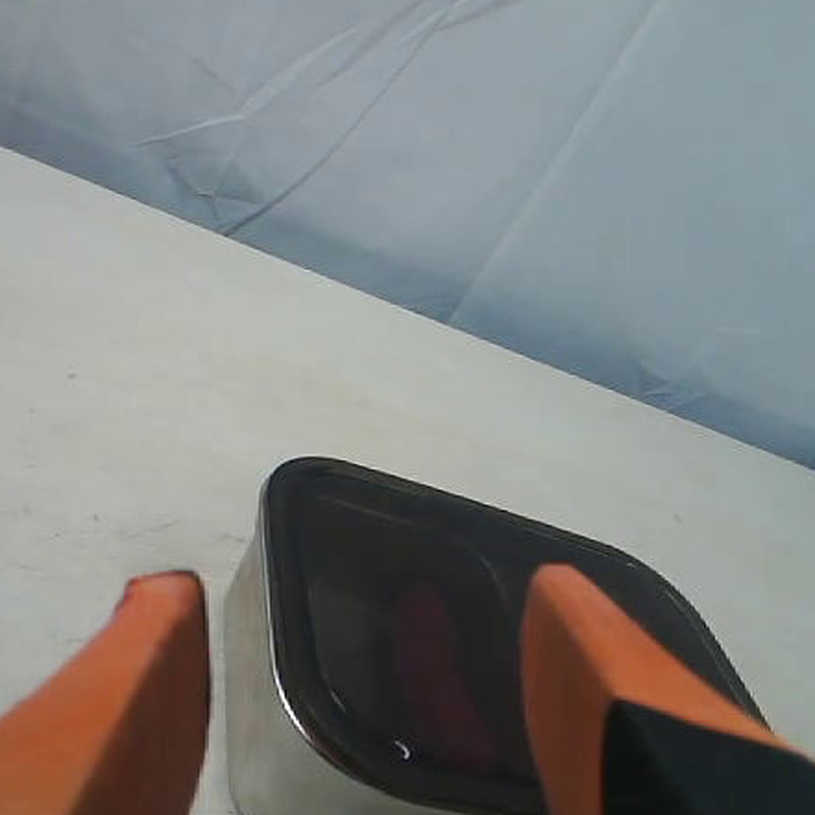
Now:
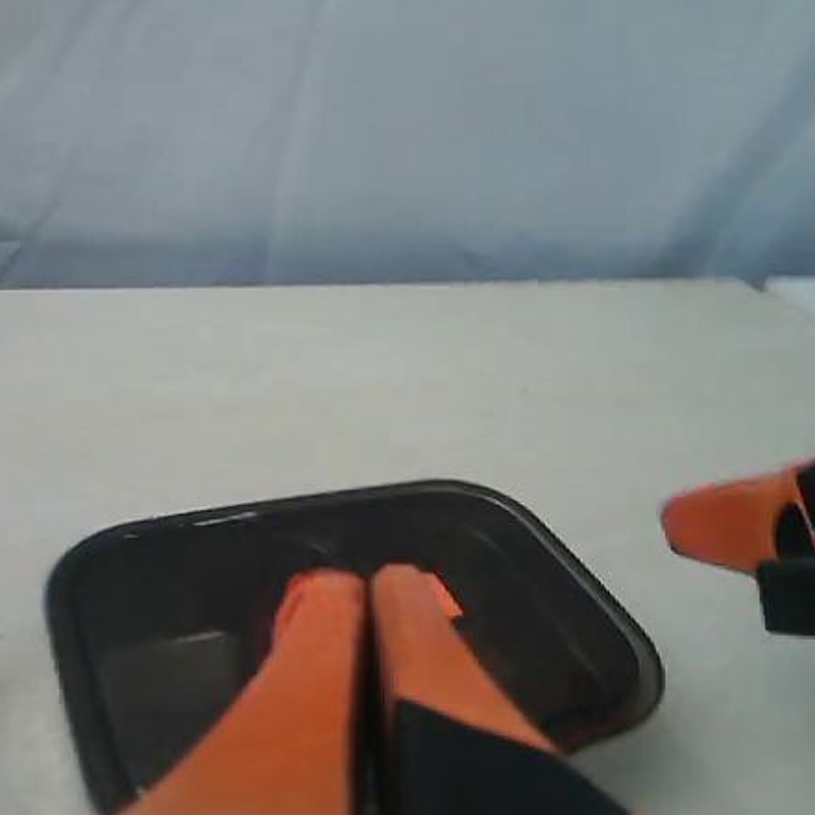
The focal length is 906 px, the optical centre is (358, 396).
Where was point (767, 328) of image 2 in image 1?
out of view
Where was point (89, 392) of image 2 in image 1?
[289, 352]
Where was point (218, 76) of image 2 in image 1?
[492, 124]
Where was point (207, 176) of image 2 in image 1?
[443, 209]
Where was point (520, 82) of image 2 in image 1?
[757, 228]
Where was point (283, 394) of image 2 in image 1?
[455, 423]
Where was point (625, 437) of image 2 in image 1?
[766, 592]
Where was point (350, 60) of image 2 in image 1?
[613, 151]
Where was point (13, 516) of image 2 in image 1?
[207, 427]
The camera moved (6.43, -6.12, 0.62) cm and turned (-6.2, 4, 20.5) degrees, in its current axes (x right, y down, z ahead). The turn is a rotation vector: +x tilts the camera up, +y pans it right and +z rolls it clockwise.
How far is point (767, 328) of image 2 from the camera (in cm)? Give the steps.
Match in image 1: out of view, so can't triangulate
Estimated depth ≈ 88.8 cm
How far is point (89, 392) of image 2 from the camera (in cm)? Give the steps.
Match in image 1: (289, 352)
Lens distortion: small
Without the rotation = (289, 352) rotated by (6.2, -4, -20.5) degrees = (196, 293)
Shift in x = 196 - 89 = 107 px
Pixels from centre = 196 - 358 = -162 px
Depth = (focal length · move right - pixels from centre · move ahead) / shift = (906 · 6.43 - (-162) · 0.62) / 107 = (5825.58 - (-100.44)) / 107 = 5926.02 / 107 = 55.4 cm
